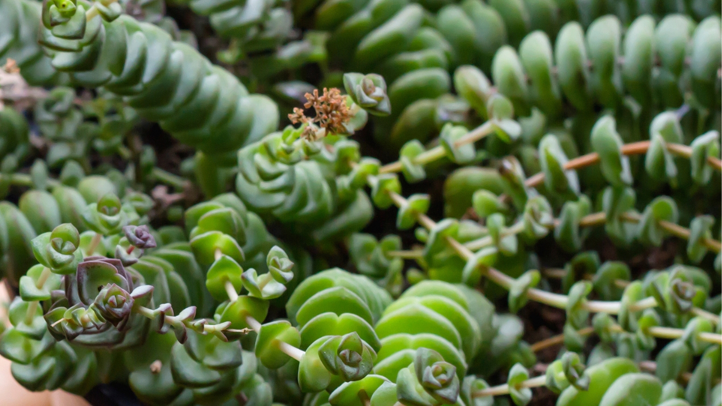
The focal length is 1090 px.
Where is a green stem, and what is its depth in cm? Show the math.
Pixel: (441, 148)
Edge pixels: (380, 173), (493, 128)
Size in the image = √((493 − 380)² + (173 − 128)²) = 122 px
Actual size ≈ 3.5 cm
Distance from the camera = focal length × actual size / size in the image = 1090 × 3.5 / 122 = 31.3 cm
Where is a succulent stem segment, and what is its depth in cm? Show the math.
Pixel: (508, 279)
Edge pixels: (388, 193), (649, 308)
Size in the image = √((649 − 388)² + (308 − 193)²) = 285 px
Actual size ≈ 8.0 cm
Distance from the camera = focal length × actual size / size in the image = 1090 × 8.0 / 285 = 30.6 cm
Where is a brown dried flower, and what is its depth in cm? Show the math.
Pixel: (323, 113)
Edge pixels: (294, 124), (347, 105)
Size in the image = √((347 − 294)² + (124 − 105)²) = 56 px
Actual size ≈ 1.3 cm
Distance from the camera = focal length × actual size / size in the image = 1090 × 1.3 / 56 = 25.3 cm
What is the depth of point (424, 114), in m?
0.357
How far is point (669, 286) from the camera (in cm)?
28.8
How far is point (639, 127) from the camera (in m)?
0.360
